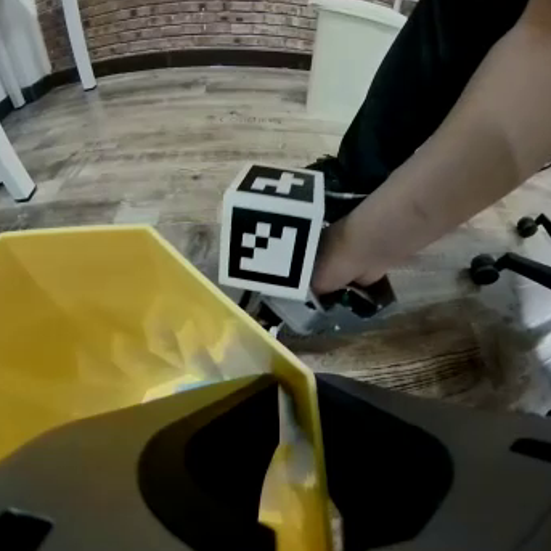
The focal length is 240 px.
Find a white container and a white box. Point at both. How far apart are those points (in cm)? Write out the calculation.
White container: at (342, 84), depth ≈ 71.8 cm
White box: at (272, 224), depth ≈ 14.9 cm
Difference across the image ≈ 61.5 cm
Depth difference = 71.8 - 14.9 = 56.9 cm
Straight-line distance = √(difference across the image² + depth difference²) = √(61.5² + 56.9²) = 83.8 cm
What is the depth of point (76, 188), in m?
0.484
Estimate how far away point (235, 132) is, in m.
0.681
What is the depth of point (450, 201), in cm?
15.4
